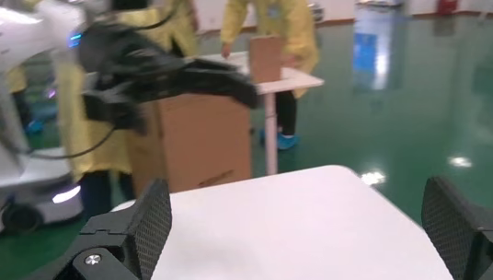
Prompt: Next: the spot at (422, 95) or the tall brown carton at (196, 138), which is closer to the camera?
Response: The tall brown carton at (196, 138) is closer.

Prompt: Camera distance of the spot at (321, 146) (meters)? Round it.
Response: Somewhere near 2.72 meters.

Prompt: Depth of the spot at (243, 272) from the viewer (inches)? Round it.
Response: Roughly 26 inches.

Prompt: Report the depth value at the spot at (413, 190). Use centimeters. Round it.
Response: Depth: 213 centimeters.

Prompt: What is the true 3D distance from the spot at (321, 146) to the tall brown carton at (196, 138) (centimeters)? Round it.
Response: It's about 149 centimeters.

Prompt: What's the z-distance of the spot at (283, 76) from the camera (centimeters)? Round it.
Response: Somewhere near 208 centimeters.

